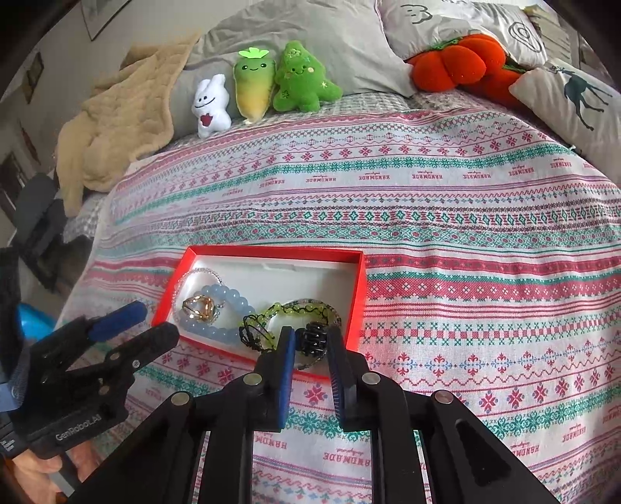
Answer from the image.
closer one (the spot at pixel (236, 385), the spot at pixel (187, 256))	the spot at pixel (236, 385)
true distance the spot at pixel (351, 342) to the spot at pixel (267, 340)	6 centimeters
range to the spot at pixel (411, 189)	27 centimeters
